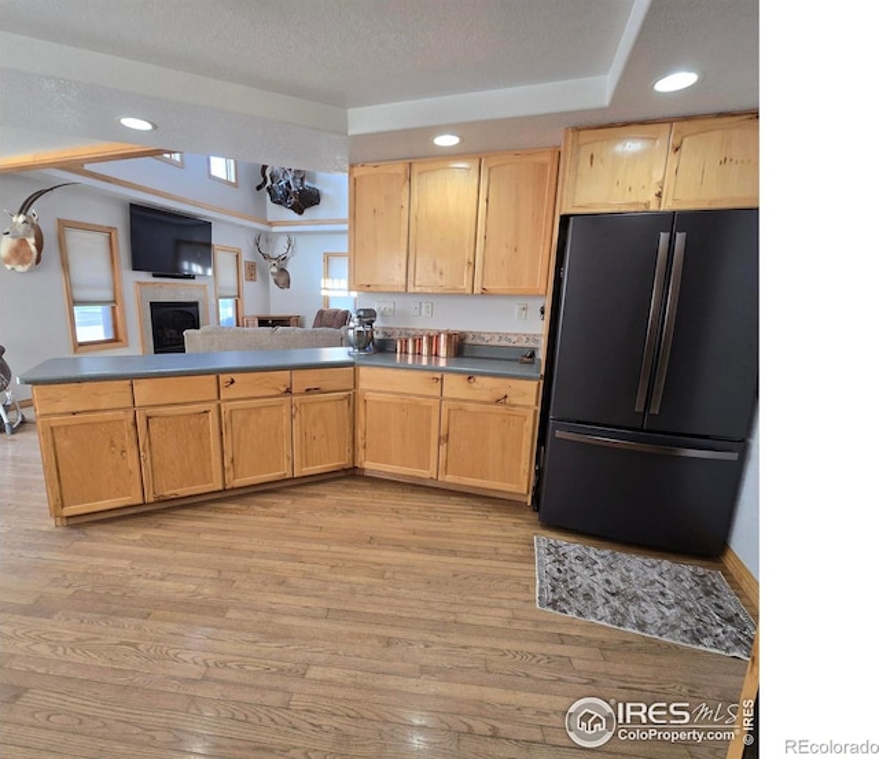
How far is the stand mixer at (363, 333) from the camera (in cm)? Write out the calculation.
Edges: (362, 308), (359, 352)
Physical span ≈ 33.5 cm
Span in pixels = √((362 - 359)² + (352 - 308)²) = 44 px
Focal length ≈ 400 px
Distance = focal length · physical span / span in pixels = 400 · 33.5 / 44 = 304.5 cm
